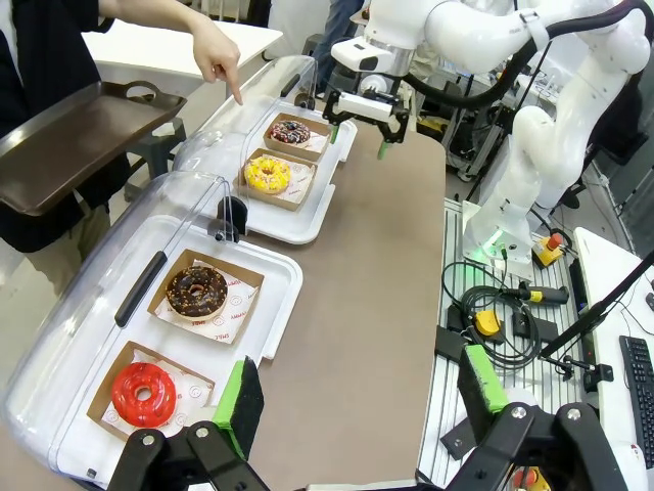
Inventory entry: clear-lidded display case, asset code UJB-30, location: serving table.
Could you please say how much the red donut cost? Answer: Sorry, the photo can't show its price.
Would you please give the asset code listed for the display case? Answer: The asset code listed for the display case is UJB-30.
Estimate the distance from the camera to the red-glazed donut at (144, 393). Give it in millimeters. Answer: 430 mm.
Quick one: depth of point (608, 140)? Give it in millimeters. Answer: 1811 mm.
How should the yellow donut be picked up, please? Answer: Gently, by its box, without touching the icing.
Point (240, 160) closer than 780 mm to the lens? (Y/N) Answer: Y.
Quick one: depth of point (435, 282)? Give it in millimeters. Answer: 681 mm.
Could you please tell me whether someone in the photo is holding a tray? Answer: Yes, a person at the left is holding a brown tray.
